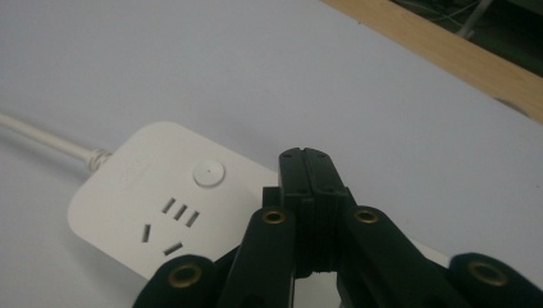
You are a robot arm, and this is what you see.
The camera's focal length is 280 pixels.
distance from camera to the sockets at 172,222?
About 4.6 inches.

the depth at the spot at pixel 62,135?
About 6.6 inches.

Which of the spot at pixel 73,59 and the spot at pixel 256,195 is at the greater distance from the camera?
The spot at pixel 73,59.

